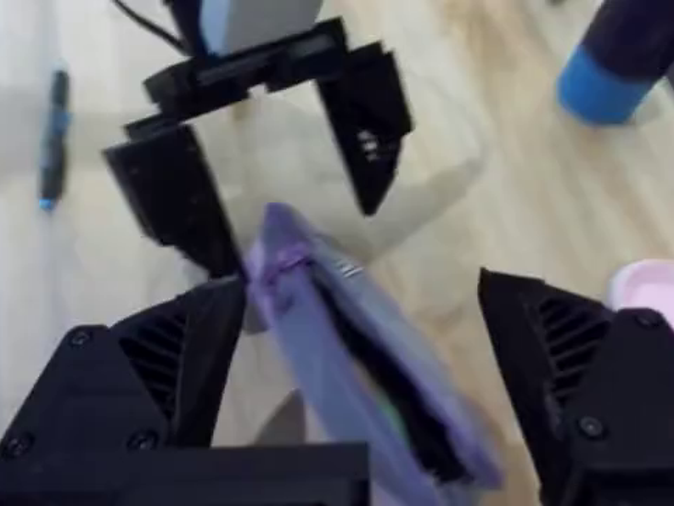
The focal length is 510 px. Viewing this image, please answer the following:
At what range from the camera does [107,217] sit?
0.410 m

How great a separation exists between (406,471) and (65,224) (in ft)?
1.033

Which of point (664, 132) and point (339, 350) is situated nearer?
point (339, 350)

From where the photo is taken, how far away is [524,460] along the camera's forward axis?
34.0cm

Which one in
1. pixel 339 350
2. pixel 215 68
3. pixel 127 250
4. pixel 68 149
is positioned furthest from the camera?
pixel 68 149

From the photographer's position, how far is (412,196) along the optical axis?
1.383 feet

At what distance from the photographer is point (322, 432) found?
1.139ft

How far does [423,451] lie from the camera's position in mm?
274

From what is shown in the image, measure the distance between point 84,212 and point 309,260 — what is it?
0.218 m

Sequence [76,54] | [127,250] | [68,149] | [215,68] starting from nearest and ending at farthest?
[215,68], [127,250], [68,149], [76,54]

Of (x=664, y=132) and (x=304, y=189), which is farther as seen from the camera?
(x=664, y=132)

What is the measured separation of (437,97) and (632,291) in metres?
0.233

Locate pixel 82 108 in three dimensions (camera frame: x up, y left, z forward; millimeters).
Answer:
(125, 220, 452)

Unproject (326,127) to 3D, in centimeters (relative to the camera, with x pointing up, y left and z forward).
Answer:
(11.0, 0.9, 44.8)

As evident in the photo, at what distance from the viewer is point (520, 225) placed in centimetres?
41.2

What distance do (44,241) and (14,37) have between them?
0.719 ft

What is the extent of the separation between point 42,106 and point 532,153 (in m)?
0.426

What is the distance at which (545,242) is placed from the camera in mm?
407

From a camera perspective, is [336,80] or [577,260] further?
[577,260]

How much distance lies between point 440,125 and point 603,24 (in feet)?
0.488

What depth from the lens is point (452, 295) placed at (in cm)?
38.7

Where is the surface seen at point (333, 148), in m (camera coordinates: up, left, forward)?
(0.090, 0.003, 0.439)

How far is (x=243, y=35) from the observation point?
24.4 centimetres
